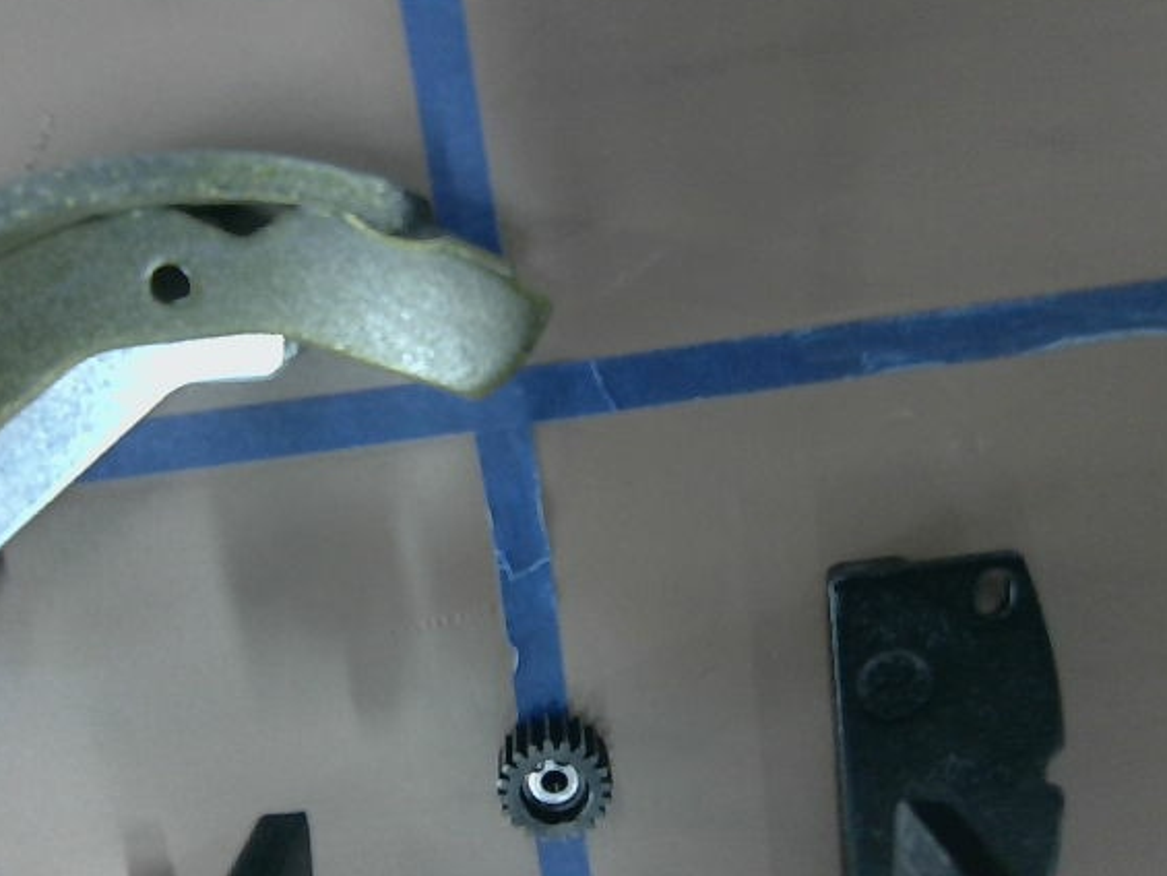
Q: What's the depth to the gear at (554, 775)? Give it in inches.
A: 7in
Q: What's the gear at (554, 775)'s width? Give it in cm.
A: 2cm
